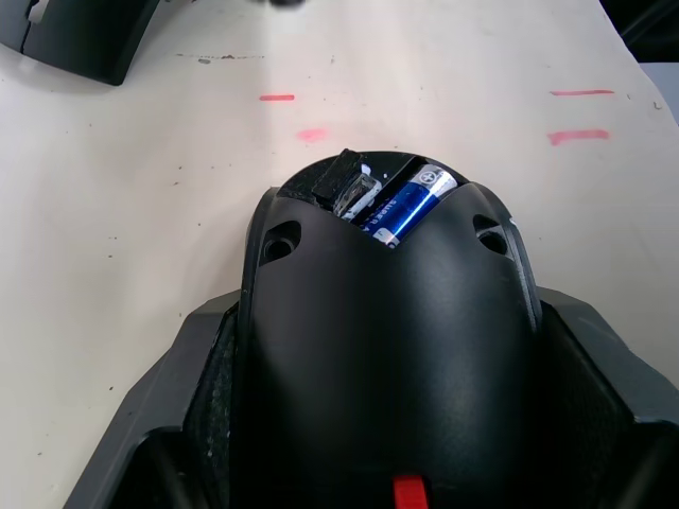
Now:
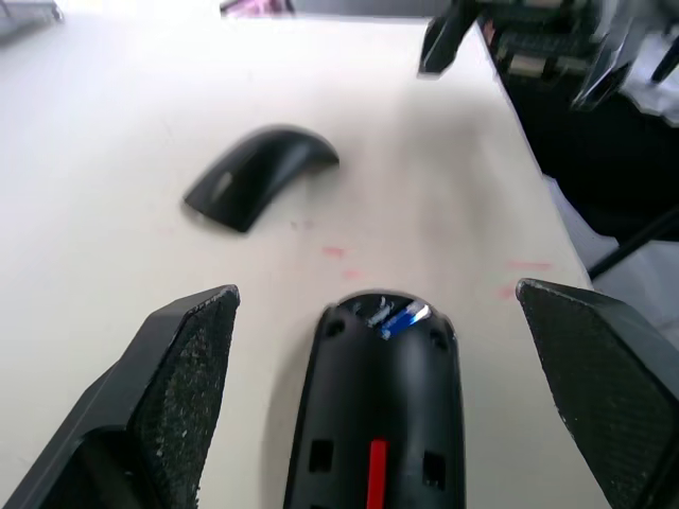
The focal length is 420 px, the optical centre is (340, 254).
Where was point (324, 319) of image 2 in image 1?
[261, 221]
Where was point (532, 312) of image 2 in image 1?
on the gripper
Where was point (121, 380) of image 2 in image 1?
on the gripper
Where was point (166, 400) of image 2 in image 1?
on the gripper
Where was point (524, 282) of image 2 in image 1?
on the gripper
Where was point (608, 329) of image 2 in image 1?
on the gripper
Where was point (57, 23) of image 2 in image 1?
out of view
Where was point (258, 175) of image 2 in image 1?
out of view
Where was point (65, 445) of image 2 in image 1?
on the gripper
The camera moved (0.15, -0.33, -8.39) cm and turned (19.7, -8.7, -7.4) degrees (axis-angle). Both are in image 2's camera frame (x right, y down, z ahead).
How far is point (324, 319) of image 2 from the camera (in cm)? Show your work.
Match in image 1: (261, 221)
Lens distortion: small
Corrected for the turn = (261, 221) rotated by (-19.7, 8.7, 7.4) degrees = (320, 361)
Parallax in y = 361 - 319 = 42 px
Pixels from centre = 361 - 254 = 107 px
Depth = (focal length * move down - pixels from centre * move ahead) / parallax = (420 * (-0.33) - 107 * (-8.39)) / 42 = (-138.6 - (-897.73)) / 42 = 759.13 / 42 = 18.1 cm
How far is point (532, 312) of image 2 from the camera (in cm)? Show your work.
Match in image 1: it moves with the camera, so can't triangulate
Depth by eye ~ 9.9 cm
